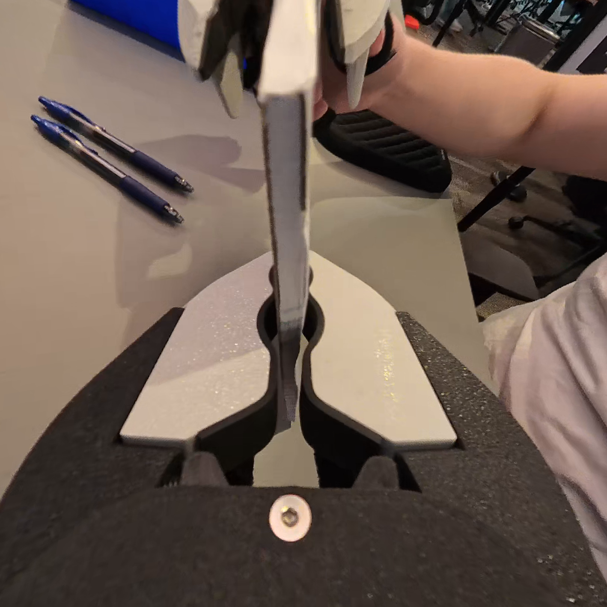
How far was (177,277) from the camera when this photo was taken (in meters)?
0.236

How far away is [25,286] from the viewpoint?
0.197 metres

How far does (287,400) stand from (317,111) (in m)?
0.196

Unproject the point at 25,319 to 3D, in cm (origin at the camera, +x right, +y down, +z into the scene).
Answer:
(-15.6, 0.8, 18.9)

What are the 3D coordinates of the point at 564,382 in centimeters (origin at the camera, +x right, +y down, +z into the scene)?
(24.6, 7.3, 34.2)

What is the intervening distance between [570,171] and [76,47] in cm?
52.0

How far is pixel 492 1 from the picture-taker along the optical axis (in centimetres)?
414.5

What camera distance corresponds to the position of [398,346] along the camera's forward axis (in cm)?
8.7

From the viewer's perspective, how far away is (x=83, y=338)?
19.6 centimetres

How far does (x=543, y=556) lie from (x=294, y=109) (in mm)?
72

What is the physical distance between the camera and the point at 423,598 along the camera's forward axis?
0.046 meters

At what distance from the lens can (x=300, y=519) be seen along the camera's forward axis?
54mm

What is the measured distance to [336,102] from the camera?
0.744 feet

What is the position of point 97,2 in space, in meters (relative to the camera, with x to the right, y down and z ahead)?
(-0.224, -0.328, 0.341)

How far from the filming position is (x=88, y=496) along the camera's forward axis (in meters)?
0.056

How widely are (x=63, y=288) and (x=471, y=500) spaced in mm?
230

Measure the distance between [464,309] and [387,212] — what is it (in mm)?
123

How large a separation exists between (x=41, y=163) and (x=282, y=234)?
0.901 feet
